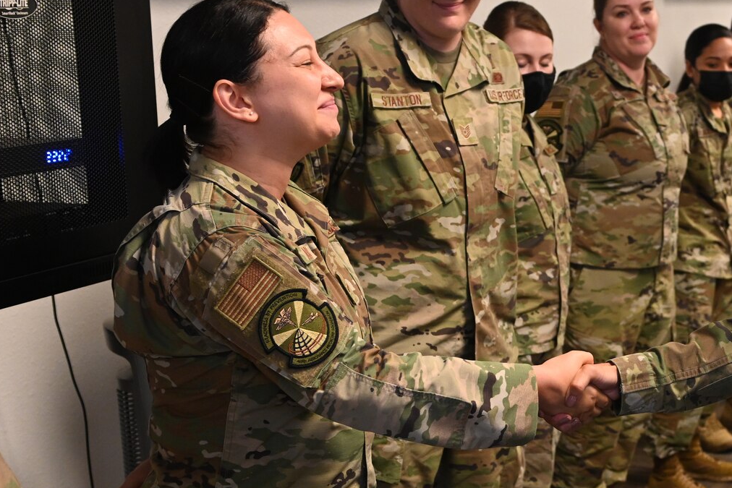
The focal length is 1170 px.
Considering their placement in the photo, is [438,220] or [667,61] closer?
[438,220]

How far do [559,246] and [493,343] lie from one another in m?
0.62

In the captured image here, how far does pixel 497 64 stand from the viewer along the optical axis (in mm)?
2552

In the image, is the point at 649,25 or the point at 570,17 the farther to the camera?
the point at 570,17

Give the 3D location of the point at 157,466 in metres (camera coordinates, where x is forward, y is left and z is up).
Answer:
(1.70, 0.29, -0.32)

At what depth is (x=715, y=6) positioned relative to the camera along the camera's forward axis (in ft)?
21.8

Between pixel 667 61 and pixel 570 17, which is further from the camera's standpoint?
pixel 667 61

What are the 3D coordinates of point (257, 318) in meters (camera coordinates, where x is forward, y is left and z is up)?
(1.51, 0.14, -0.09)

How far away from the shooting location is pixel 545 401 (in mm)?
1877

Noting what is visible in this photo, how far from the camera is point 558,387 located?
1.86 metres

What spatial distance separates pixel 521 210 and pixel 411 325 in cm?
71

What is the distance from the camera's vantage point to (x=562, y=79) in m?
3.62

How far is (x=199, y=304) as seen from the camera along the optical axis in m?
1.54

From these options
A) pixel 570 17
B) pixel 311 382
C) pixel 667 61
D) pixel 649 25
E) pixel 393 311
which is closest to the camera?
pixel 311 382

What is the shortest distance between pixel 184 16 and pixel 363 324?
1.69 feet

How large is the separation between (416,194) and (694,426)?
2031 millimetres

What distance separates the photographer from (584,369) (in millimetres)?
1939

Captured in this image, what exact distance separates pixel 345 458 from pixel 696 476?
268 cm

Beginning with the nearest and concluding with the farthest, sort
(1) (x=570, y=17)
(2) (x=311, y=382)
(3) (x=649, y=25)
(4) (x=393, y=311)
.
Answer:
(2) (x=311, y=382) < (4) (x=393, y=311) < (3) (x=649, y=25) < (1) (x=570, y=17)

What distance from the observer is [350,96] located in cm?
226

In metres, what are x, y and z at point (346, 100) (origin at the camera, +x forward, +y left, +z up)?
(2.26, 0.04, 0.27)

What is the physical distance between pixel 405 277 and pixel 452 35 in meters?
0.50

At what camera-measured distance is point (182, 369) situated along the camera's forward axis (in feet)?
5.31
